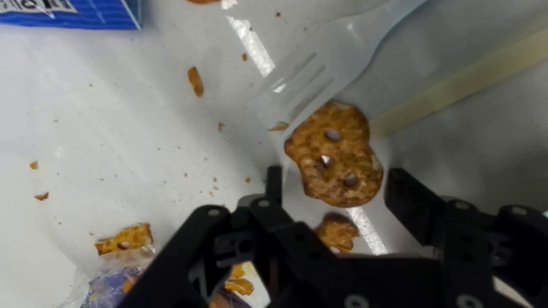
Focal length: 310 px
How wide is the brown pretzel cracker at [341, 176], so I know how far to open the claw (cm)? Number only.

3.7

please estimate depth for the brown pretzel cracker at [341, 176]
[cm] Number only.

16.0

